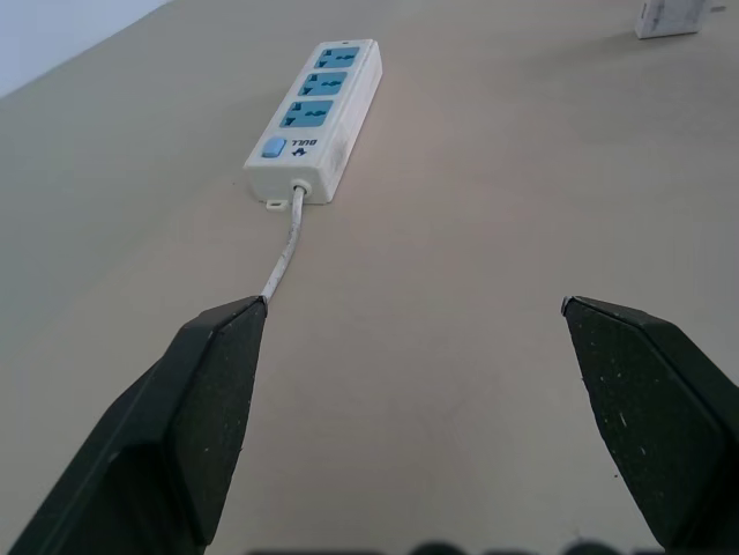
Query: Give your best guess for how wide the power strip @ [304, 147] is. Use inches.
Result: 2 in or so.
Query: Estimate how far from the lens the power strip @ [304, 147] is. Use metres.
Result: Looks like 0.29 m.
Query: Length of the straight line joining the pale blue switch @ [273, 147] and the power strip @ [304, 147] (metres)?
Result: My estimate is 0.02 m.
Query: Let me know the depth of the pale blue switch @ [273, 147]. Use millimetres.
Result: About 296 mm.
